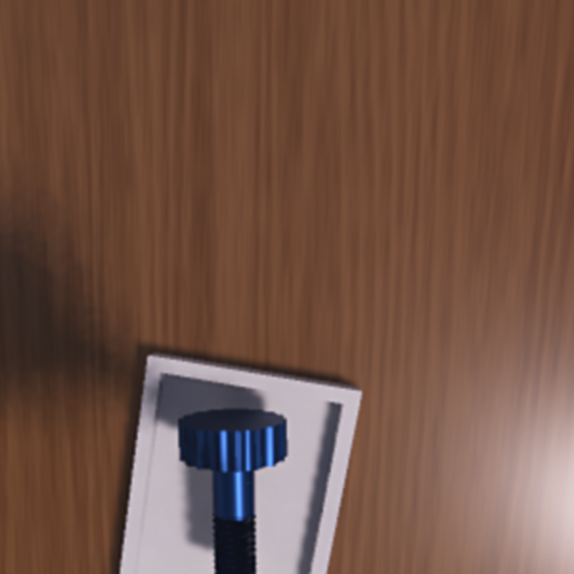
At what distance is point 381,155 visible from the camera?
21.4cm

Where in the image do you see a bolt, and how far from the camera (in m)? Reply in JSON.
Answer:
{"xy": [234, 492], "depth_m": 0.182}

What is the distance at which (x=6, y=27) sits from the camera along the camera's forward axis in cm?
21.8

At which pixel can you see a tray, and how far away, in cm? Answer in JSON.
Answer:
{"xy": [178, 530], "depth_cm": 20.9}

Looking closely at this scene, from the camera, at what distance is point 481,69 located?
214 mm

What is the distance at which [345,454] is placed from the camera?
20.1cm

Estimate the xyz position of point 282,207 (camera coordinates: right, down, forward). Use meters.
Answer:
(-0.003, -0.027, 0.214)

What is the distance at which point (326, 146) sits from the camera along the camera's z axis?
21.4 cm

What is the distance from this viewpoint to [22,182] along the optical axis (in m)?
0.216

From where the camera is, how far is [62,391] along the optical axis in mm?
214

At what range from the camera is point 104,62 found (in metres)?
0.217
